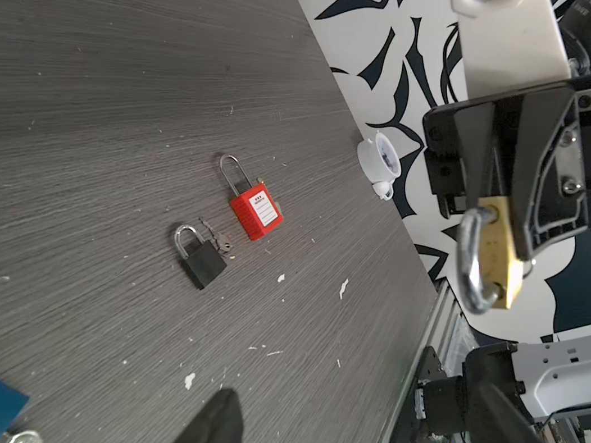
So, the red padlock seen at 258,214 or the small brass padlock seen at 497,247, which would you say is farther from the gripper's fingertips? red padlock
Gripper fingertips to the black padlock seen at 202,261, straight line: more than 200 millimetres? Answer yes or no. Yes.
